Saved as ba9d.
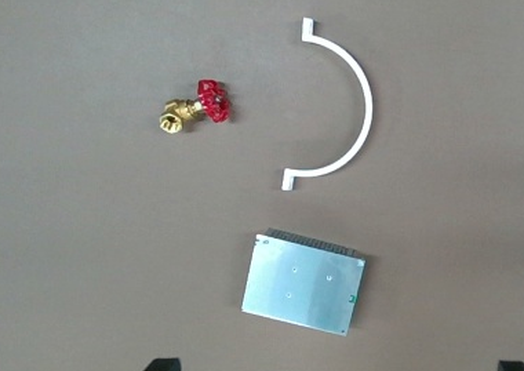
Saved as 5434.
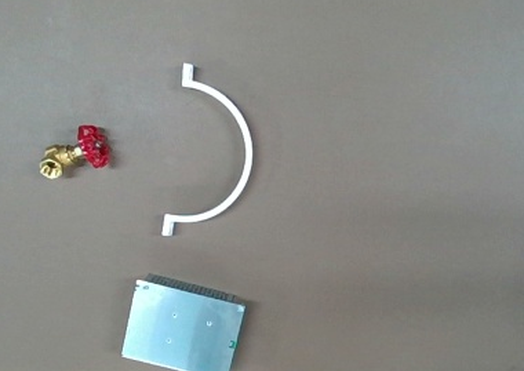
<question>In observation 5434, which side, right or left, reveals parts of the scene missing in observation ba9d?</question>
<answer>right</answer>
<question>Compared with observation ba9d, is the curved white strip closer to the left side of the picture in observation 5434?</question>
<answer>yes</answer>
